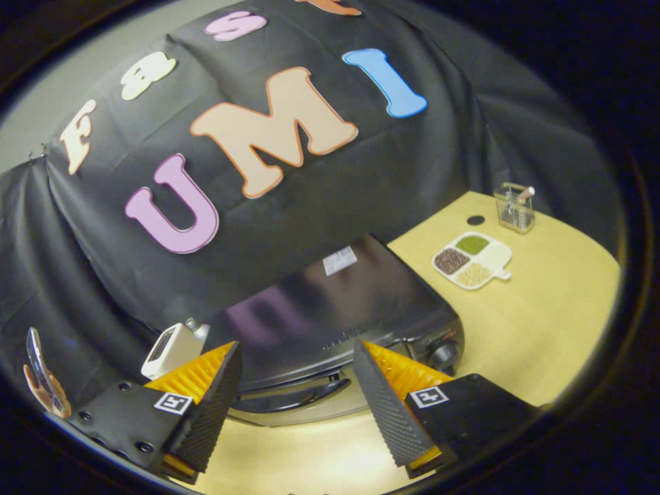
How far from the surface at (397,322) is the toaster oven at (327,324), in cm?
roughly 8 centimetres
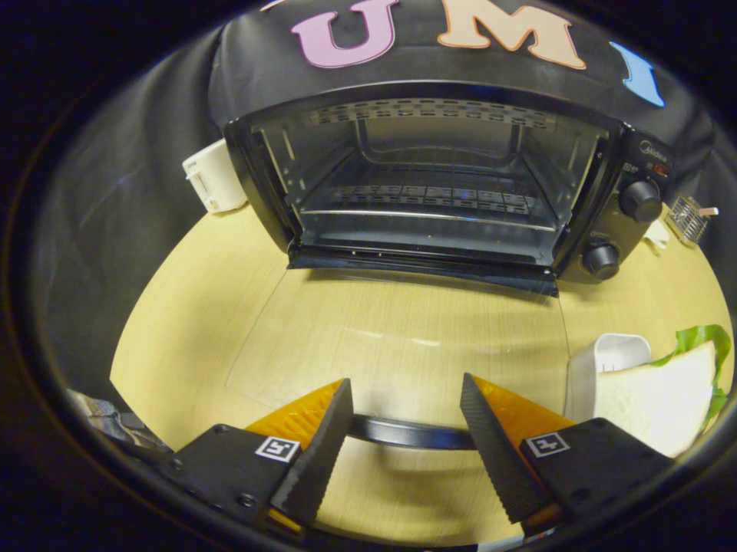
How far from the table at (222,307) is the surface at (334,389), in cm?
roughly 23 centimetres
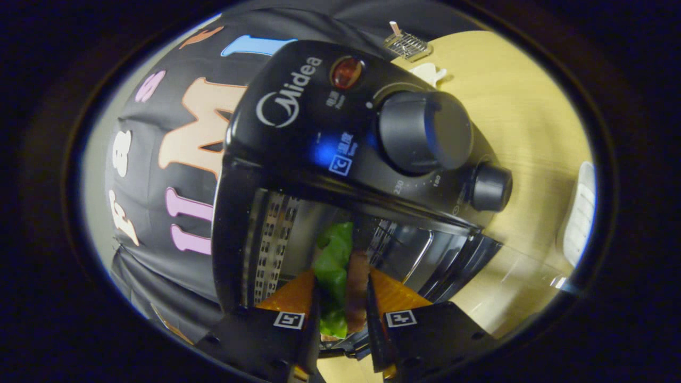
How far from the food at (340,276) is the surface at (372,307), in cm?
roughly 3 centimetres
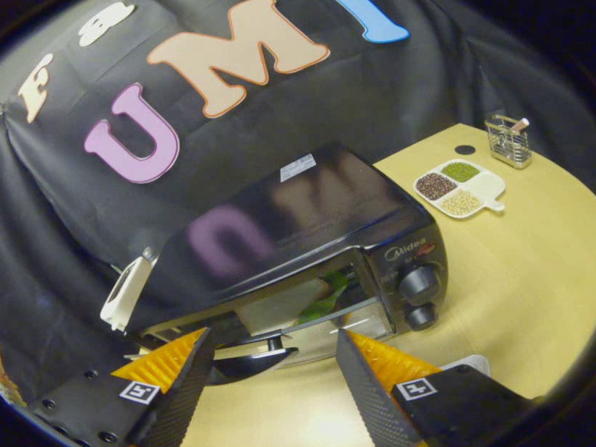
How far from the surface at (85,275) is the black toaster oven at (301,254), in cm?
roughly 91 centimetres
